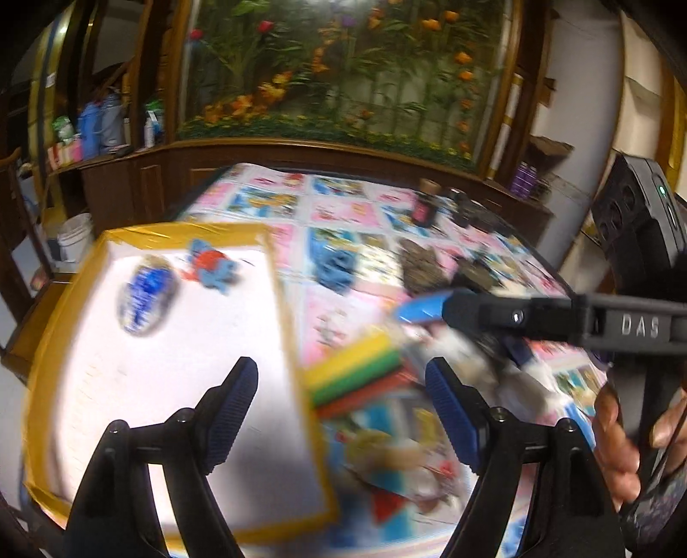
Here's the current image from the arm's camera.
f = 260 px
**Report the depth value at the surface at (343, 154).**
3.9 ft.

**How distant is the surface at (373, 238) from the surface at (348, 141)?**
3.5 ft.

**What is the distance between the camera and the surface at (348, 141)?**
4.0 ft.

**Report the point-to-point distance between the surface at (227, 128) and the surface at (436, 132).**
3.8 ft.

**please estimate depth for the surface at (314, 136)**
4.0 ft.

